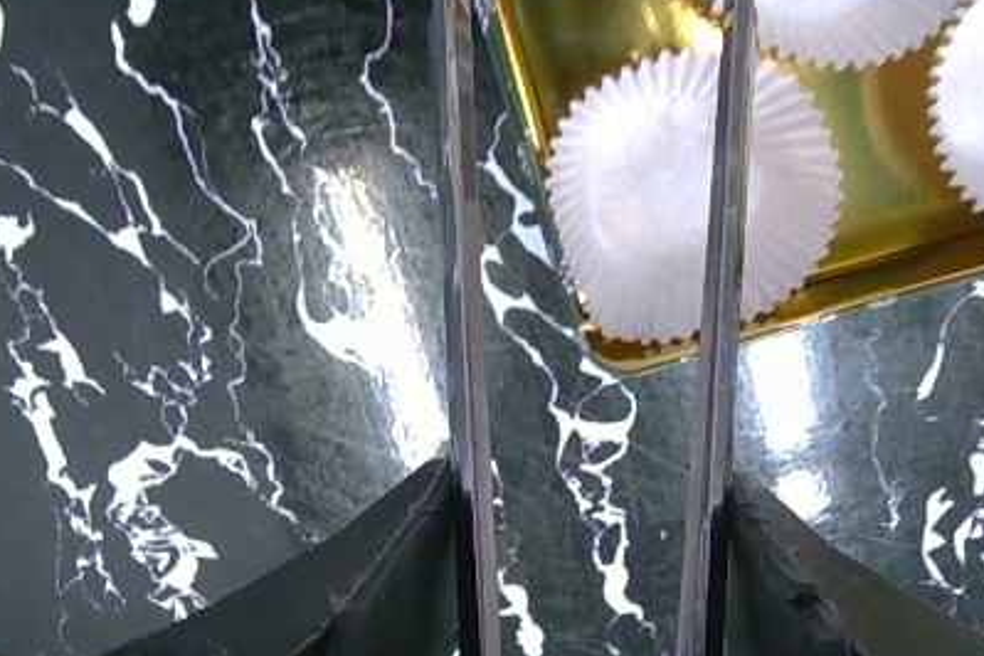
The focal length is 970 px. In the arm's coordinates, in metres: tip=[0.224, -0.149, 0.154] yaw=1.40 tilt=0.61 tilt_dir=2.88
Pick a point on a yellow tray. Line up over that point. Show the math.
Yellow tray: pixel (570, 18)
Going straight down, the gripper lands at: (572, 331)
Gap right in the image ~ 0.000 m
Gap up in the image ~ 0.081 m
Image right, in the arm's axes = (cos(yaw), sin(yaw)) = (cos(1.40), sin(1.40)) = (0.170, 0.985)
Image up, in the arm's axes = (-sin(yaw), cos(yaw)) = (-0.985, 0.170)
Move = gap right * image right + gap up * image up = 0.000 * (0.170, 0.985) + 0.081 * (-0.985, 0.170) = (-0.080, 0.014) m
Goal = tip + move = (0.224, -0.149) + (-0.080, 0.014) = (0.144, -0.135) m
Distance to move = sqrt((-0.080)**2 + 0.014**2) = 0.081 m
Lined up already (within 0.02 m)? 0.081 >= 0.02, so no
